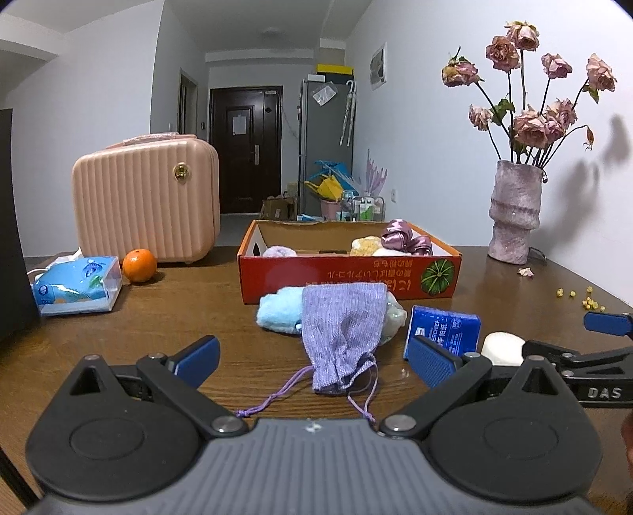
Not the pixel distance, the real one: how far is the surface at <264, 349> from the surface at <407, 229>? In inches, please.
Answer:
around 13 in
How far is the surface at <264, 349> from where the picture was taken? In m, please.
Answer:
around 0.31 m
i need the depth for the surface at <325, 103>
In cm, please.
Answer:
around 274 cm
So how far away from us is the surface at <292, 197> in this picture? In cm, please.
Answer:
around 441 cm
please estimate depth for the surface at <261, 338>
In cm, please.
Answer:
around 33 cm
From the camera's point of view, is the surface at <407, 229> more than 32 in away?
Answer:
nope
